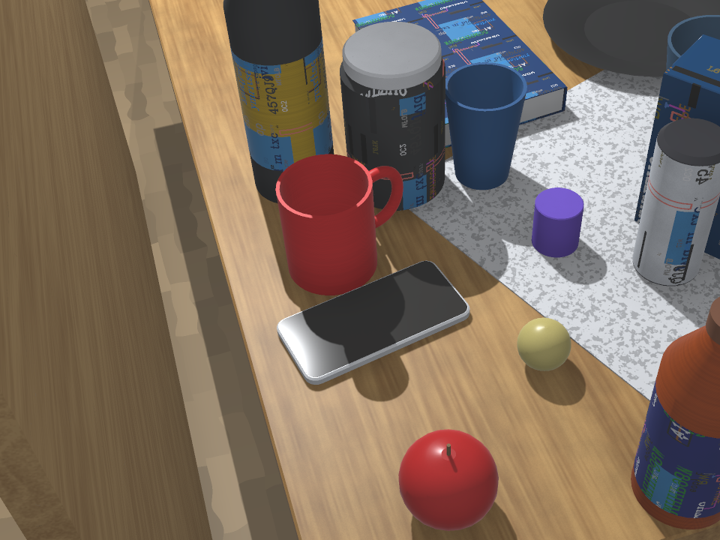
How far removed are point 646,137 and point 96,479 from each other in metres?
0.622

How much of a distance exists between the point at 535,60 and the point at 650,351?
353 millimetres

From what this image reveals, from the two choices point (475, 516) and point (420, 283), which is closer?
point (475, 516)

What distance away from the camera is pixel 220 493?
1.417m

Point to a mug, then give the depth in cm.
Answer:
(338, 238), 75.2 cm

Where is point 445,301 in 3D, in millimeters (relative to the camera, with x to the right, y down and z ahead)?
(68, 25, 775)

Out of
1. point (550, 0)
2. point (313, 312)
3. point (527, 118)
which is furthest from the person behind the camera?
point (550, 0)

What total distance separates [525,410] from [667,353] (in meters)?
0.155

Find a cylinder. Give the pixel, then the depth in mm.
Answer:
(557,222), 781 mm

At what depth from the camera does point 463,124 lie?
0.819 meters

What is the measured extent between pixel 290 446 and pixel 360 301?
0.140 m

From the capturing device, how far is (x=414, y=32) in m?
0.796

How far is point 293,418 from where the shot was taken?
0.715m

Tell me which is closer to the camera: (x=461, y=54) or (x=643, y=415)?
(x=643, y=415)

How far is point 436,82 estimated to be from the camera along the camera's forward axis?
0.778 m

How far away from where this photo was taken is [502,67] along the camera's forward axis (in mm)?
840

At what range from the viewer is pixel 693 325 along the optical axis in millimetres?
751

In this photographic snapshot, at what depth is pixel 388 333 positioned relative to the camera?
2.478 feet

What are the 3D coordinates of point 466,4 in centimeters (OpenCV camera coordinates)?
(11.4, -28.5, 103.8)
